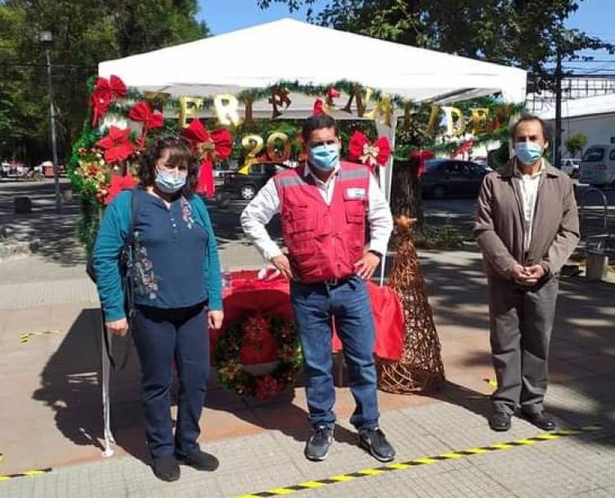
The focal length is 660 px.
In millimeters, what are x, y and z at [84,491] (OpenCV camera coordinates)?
(-1157, 1259, 3418)

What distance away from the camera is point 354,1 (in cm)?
1449

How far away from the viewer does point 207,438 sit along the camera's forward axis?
4039 millimetres

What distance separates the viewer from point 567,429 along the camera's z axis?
13.2 feet

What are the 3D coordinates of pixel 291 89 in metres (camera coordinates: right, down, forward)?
(-0.12, -1.16, 4.80)

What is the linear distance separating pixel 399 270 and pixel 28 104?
43.1m

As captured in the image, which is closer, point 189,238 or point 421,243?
point 189,238

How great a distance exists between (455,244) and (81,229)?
338 inches

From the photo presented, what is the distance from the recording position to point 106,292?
10.9 ft

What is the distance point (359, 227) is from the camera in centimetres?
357

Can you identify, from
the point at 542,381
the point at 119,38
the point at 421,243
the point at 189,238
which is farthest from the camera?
the point at 119,38

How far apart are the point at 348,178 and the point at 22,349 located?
4046mm

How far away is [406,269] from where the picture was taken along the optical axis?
4.65 metres

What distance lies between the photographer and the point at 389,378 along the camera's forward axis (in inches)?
183

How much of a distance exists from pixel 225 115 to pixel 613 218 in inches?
585

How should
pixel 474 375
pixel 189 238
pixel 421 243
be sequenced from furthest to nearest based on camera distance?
pixel 421 243 → pixel 474 375 → pixel 189 238

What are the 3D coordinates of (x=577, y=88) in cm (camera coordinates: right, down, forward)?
(2663, -1580, 6506)

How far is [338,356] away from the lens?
502cm

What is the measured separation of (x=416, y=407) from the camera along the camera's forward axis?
441 cm

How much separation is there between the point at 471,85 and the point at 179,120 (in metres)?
2.41

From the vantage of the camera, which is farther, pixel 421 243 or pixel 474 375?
pixel 421 243

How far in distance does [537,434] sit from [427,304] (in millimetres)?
1168
